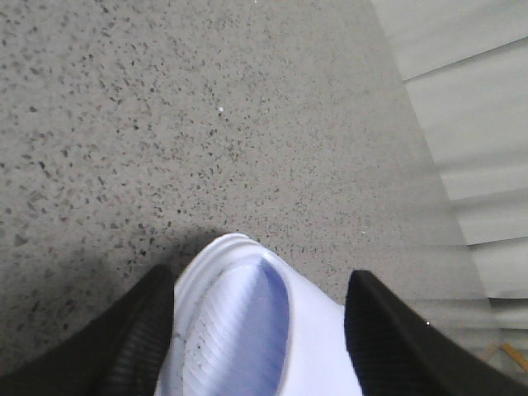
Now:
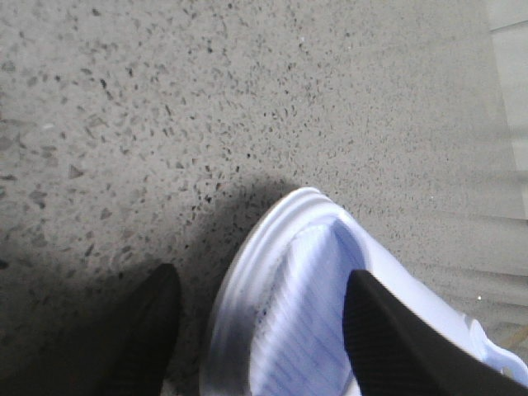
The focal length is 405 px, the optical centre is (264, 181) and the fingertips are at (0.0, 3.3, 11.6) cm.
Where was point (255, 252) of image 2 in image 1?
[183, 292]
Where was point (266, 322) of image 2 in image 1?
[201, 354]
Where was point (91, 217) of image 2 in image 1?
[36, 277]
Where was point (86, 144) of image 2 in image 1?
[28, 216]
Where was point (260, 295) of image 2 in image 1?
[187, 328]
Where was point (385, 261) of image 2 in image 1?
[312, 294]
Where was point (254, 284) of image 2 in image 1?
[182, 319]
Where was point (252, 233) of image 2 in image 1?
[180, 276]
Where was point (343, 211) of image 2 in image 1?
[267, 251]
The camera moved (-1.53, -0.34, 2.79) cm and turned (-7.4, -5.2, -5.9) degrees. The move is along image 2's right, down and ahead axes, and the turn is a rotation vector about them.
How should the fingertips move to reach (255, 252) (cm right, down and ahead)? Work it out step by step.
In image 1: (183, 292)
Lens distortion: small
Without the rotation = (183, 292) rotated by (7.4, 5.2, 5.9) degrees = (214, 230)
Parallax in x = 214 - 255 = -41 px
Pixels from centre = 214 - 264 = -50 px
Depth = (focal length × move right - pixels from centre × move ahead) / parallax = (405 × (-1.53) - (-50) × 2.79) / (-41) = (-619.65 - (-139.5)) / (-41) = -480.15 / (-41) = 11.7 cm
Right of the camera = (x - centre x) × depth / focal length = (255 - 264) × 11.7 / 405 = -0.3 cm
Down from the camera = (y - centre y) × depth / focal length = (252 - 181) × 11.7 / 405 = 2.1 cm
Offset = (right, down, depth) - fingertips = (-0.3, 2.1, 11.7) - (0.0, 3.3, 11.6) = (-0.3, -1.2, 0.1) cm
Between the fingers? maybe
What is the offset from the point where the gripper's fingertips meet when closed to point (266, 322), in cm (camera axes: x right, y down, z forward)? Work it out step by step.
In image 1: (201, 354)
Lens distortion: small
Without the rotation = (201, 354) rotated by (7.4, 5.2, 5.9) degrees = (226, 289)
Parallax in x = 226 - 266 = -40 px
Pixels from centre = 226 - 264 = -38 px
Depth = (focal length × move right - pixels from centre × move ahead) / parallax = (405 × (-1.53) - (-38) × 2.79) / (-40) = (-619.65 - (-106.02)) / (-40) = -513.63 / (-40) = 12.8 cm
Right of the camera = (x - centre x) × depth / focal length = (266 - 264) × 12.8 / 405 = 0.1 cm
Down from the camera = (y - centre y) × depth / focal length = (322 - 181) × 12.8 / 405 = 4.5 cm
Offset = (right, down, depth) - fingertips = (0.1, 4.5, 12.8) - (0.0, 3.3, 11.6) = (0.1, 1.2, 1.2) cm
Between the fingers? maybe
